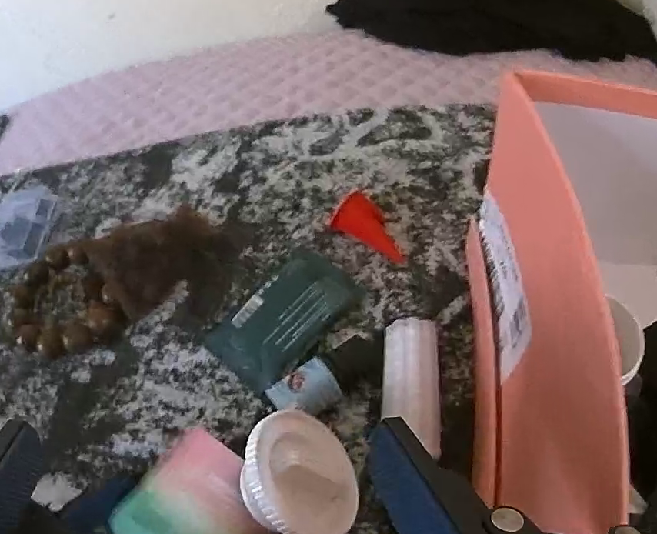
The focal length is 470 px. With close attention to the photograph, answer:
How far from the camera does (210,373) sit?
0.853 feet

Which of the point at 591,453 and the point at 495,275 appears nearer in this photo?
the point at 591,453

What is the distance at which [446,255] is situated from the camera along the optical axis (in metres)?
0.291

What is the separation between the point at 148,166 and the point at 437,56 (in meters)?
0.300

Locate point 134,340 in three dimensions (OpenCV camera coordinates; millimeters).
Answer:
(-122, 47, 279)

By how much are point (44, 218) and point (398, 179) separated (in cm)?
28.7

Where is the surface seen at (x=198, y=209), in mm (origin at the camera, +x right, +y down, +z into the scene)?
(-95, -43, 339)

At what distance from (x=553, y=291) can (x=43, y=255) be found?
35.1 centimetres

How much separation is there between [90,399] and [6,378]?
0.261 ft

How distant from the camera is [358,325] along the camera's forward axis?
0.883ft

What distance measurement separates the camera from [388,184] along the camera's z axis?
1.082ft

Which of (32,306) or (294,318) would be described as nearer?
(294,318)

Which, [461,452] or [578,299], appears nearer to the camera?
[578,299]

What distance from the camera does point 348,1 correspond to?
49.3cm

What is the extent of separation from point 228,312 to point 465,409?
15.1 cm

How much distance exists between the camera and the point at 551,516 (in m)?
0.125

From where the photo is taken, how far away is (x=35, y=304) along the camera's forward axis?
0.991ft

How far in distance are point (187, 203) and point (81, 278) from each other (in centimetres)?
9.7

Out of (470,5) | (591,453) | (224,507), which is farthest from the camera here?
(470,5)

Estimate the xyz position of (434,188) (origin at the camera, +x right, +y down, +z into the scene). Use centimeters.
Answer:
(7.5, -5.4, 32.3)

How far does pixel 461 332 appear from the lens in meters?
0.261

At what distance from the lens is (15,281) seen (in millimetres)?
324

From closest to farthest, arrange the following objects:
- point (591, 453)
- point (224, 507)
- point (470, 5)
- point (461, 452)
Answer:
point (591, 453), point (224, 507), point (461, 452), point (470, 5)
